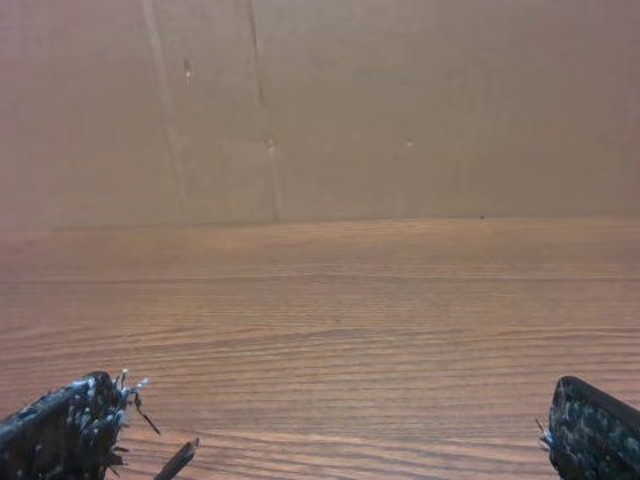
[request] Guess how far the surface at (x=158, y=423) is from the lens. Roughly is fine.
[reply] approx. 33 centimetres
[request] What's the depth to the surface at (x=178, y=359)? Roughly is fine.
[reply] approx. 40 centimetres
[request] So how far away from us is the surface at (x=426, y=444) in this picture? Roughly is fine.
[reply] approx. 29 centimetres
